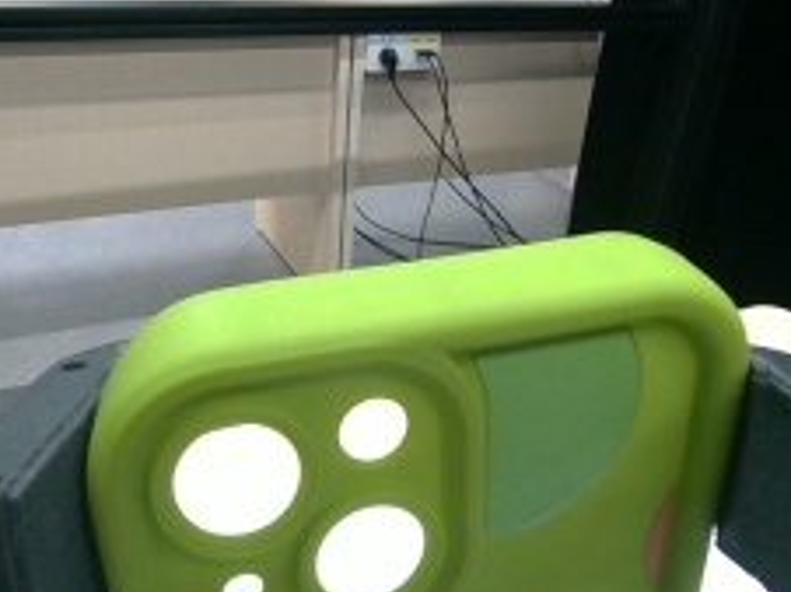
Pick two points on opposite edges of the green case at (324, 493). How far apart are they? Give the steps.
Physical size: about 7.2 cm
Endpoints: (92, 493), (715, 493)
Size in the image = 715 - 92 = 623 px
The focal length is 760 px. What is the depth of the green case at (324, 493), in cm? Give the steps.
Distance = focal length * physical size / size in the image = 760 * 7.2 / 623 = 8.8 cm
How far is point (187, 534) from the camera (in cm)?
7.8
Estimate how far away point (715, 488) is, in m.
0.092
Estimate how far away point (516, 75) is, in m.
1.749
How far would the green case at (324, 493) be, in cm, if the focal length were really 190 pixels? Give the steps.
Distance = focal length * physical size / size in the image = 190 * 7.2 / 623 = 2.2 cm
